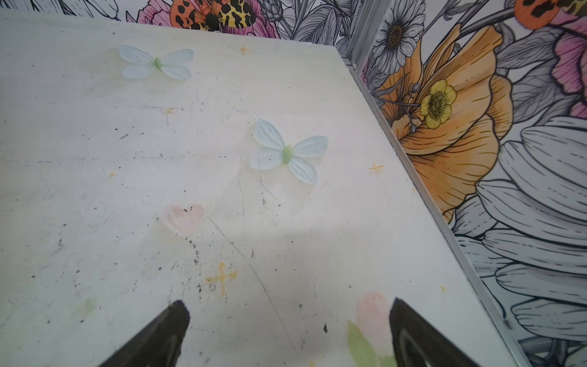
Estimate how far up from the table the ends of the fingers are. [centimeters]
Approx. 8.3 cm
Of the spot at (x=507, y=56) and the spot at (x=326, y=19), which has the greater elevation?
The spot at (x=507, y=56)
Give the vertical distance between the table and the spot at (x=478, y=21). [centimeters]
Approx. 12.1 cm
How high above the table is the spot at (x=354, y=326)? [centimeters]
Approx. 0.0 cm
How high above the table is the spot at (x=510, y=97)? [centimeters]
Approx. 9.1 cm
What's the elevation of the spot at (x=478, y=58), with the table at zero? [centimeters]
Approx. 9.8 cm
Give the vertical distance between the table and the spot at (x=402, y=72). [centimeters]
Approx. 2.2 cm
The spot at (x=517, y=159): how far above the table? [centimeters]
Approx. 5.9 cm
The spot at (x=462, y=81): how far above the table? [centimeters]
Approx. 7.1 cm
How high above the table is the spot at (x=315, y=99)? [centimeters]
Approx. 0.0 cm
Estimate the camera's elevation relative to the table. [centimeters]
Approx. 18.8 cm
